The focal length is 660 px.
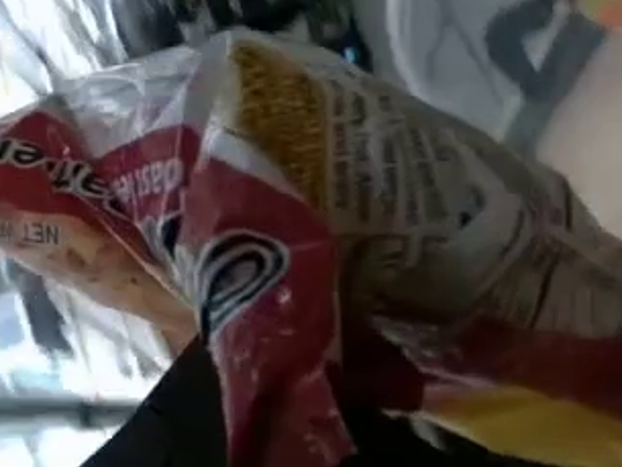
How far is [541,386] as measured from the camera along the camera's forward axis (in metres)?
0.105

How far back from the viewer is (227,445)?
0.067 m

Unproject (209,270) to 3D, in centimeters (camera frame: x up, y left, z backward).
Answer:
(-0.4, 1.2, -7.8)

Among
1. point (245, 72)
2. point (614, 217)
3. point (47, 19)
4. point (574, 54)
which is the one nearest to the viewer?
point (245, 72)

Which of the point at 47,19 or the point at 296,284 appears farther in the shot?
the point at 47,19

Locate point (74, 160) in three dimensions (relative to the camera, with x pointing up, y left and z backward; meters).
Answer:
(0.012, 0.038, -0.103)

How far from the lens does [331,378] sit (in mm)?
76

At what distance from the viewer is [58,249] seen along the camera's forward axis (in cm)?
10.6

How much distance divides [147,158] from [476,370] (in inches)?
2.24

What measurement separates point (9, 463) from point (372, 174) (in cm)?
362.3

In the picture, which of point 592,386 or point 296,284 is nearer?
point 296,284

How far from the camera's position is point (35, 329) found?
3594 millimetres

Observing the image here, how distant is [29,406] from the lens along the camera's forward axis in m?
2.598

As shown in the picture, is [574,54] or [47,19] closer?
[574,54]

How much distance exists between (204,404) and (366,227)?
1.23 inches

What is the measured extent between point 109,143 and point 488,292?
60 mm

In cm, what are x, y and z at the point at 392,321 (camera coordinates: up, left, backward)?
(-1.2, -1.1, -9.7)

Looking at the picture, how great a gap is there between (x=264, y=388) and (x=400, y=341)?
33mm

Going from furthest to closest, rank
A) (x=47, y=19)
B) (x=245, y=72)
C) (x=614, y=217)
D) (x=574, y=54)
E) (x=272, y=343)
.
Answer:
(x=47, y=19)
(x=614, y=217)
(x=574, y=54)
(x=245, y=72)
(x=272, y=343)

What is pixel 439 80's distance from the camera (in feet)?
1.165

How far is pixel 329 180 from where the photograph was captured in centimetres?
8.8

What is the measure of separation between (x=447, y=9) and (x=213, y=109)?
0.288 metres

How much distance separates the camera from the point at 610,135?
52.3 cm
